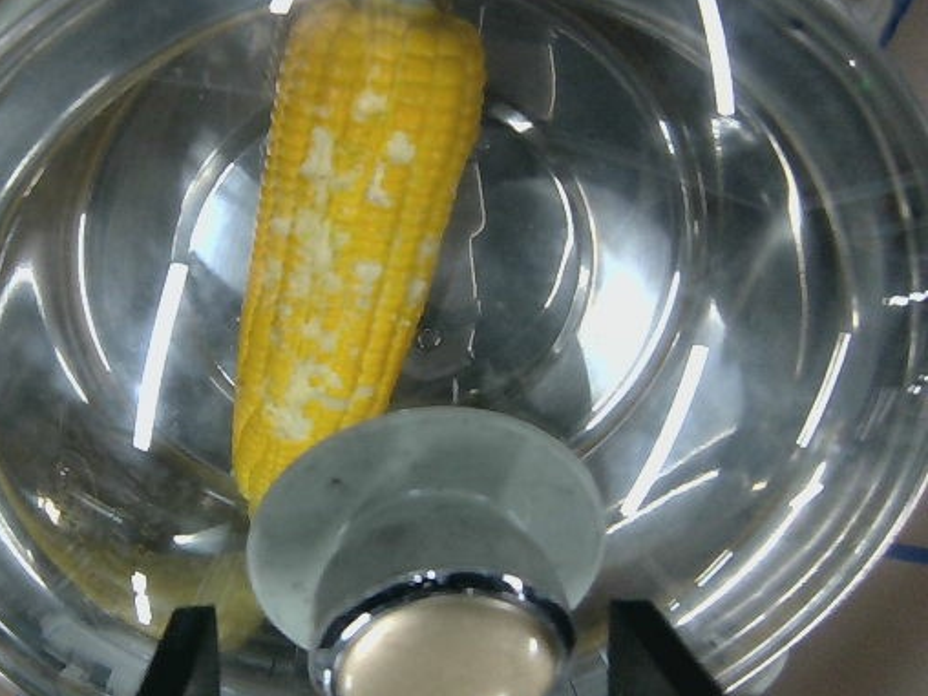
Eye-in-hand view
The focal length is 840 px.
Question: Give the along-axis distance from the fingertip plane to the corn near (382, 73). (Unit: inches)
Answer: 1.5 in

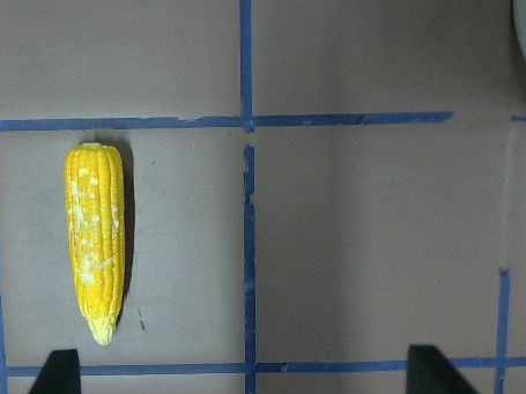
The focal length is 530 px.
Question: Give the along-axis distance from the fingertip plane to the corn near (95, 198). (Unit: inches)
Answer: 11.4 in

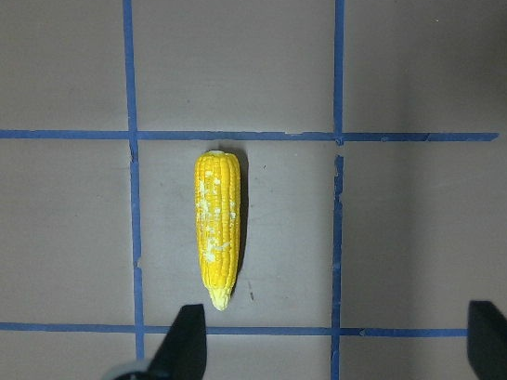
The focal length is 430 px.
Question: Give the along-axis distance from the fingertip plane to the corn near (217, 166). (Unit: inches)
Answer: 12.1 in

